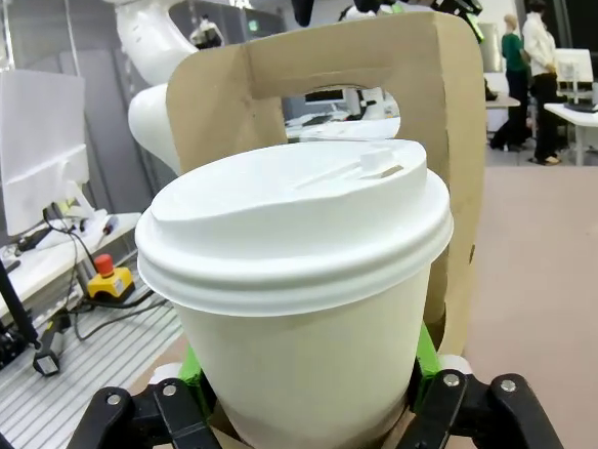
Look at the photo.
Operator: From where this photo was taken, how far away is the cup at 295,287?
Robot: about 6.6 cm
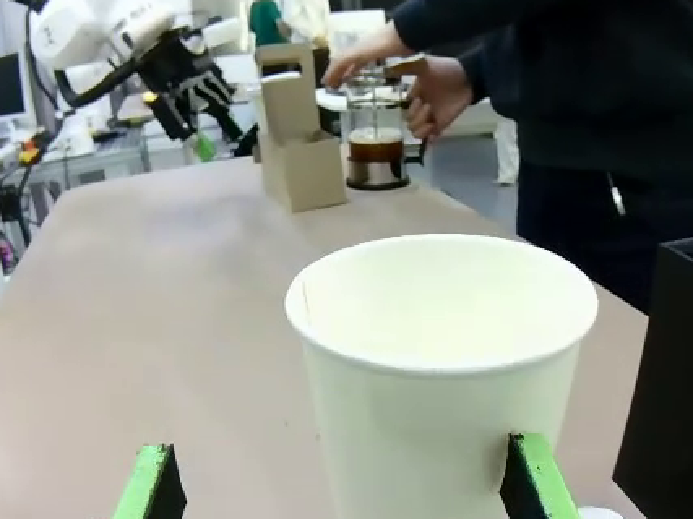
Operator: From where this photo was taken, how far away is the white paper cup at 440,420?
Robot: about 13.2 cm
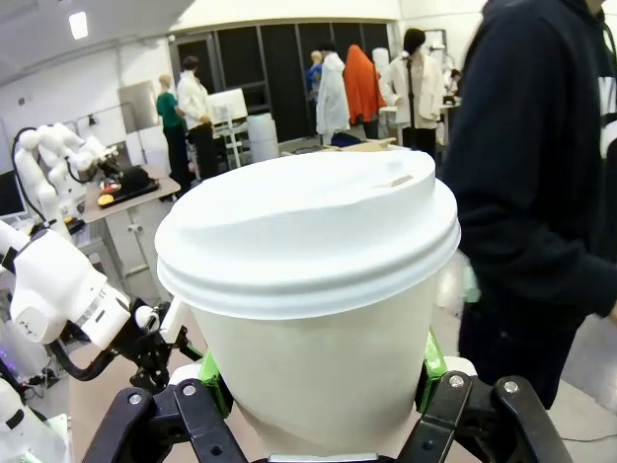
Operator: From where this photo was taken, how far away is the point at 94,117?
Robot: about 506.0 cm
